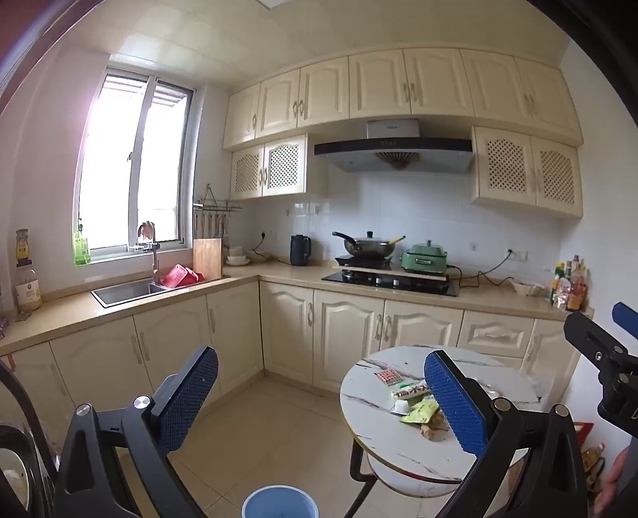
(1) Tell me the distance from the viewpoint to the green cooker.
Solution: 4.2 ft
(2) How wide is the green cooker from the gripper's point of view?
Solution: 0.6 ft
